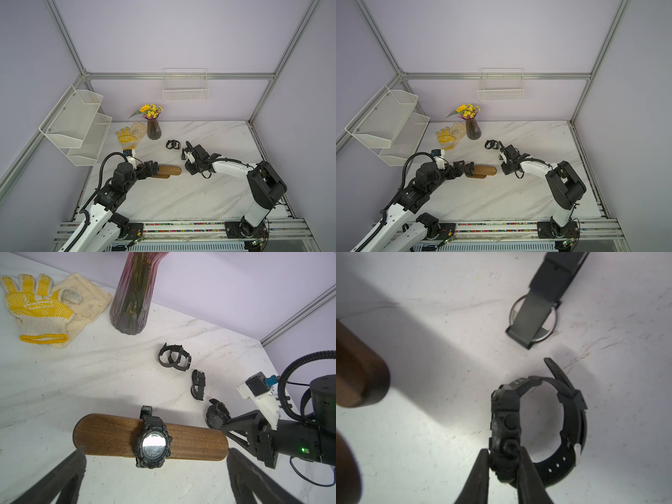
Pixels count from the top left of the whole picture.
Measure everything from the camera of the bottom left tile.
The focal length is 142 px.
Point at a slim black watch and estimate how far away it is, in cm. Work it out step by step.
Pixel: (198, 384)
Edge pixels: (197, 399), (199, 371)
Apparent size = √((199 - 197)² + (399 - 371)²) = 28 px
True size ≈ 7.5 cm
Depth = focal length · true size / apparent size = 142 · 7.5 / 28 = 38.0 cm
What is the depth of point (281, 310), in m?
0.642
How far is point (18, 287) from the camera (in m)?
0.332
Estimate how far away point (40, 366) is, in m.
0.274
